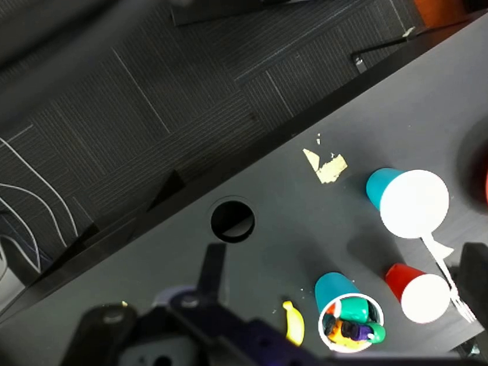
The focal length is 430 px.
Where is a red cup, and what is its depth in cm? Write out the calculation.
Pixel: (419, 289)
Edges: (407, 318), (422, 272)
Apparent size = sqrt((422 - 407)**2 + (318 - 272)**2) = 48 px
True size ~ 7.4 cm
Depth = focal length * true size / apparent size = 430 * 7.4 / 48 = 66.3 cm
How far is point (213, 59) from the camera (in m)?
1.355
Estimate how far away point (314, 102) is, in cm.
141.2
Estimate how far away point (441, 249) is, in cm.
74.1
